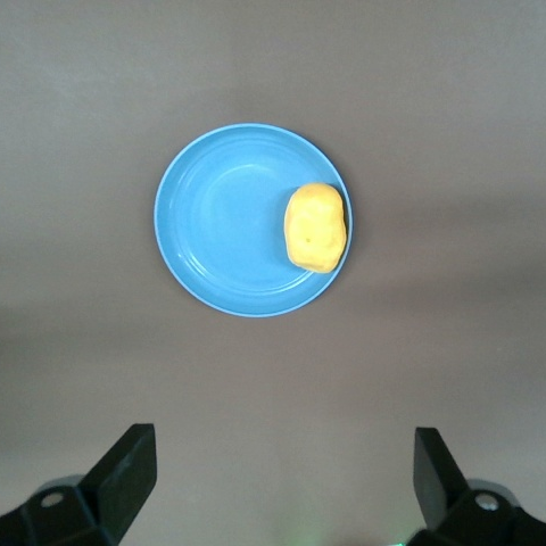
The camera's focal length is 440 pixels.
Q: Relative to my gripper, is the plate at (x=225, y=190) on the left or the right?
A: left
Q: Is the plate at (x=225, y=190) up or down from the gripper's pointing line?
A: up
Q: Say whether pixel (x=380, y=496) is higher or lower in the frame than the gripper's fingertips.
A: lower
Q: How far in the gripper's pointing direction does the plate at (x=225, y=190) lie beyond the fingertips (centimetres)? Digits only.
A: 30.6
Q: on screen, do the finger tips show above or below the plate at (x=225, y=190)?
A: below
